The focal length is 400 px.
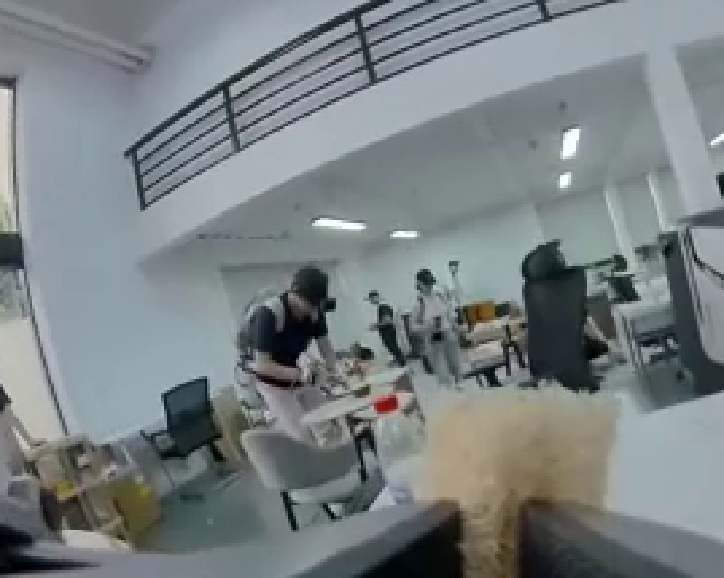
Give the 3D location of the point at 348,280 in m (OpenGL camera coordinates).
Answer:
(-0.209, 0.121, -6.328)

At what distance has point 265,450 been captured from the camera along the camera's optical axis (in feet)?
4.646

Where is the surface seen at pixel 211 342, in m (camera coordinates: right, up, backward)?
(-1.794, -0.618, -4.946)

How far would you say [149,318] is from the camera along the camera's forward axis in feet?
14.212

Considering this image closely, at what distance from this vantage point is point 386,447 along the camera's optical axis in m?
0.497

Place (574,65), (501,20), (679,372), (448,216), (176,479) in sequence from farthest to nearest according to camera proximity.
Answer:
1. (448,216)
2. (176,479)
3. (501,20)
4. (574,65)
5. (679,372)

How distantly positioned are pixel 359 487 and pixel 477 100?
8.639 feet

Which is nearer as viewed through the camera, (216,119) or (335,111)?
(335,111)

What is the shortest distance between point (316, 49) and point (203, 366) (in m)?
3.487

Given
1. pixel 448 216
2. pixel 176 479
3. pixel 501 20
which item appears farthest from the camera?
pixel 448 216

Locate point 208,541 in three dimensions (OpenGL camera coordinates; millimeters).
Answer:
(-1098, -1621, -2507)

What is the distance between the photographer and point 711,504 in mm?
313

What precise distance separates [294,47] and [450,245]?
3.531m

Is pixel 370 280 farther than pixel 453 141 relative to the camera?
Yes

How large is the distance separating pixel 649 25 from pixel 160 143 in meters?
4.735

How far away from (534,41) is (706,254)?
2021mm

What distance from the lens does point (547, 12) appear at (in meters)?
2.592

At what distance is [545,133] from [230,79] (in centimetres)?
325.1

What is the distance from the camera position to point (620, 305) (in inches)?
106.05

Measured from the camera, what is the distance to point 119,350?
3.924 meters

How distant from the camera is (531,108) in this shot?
3277mm

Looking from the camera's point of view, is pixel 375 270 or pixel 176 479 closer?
pixel 176 479

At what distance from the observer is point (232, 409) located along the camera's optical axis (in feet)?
14.551
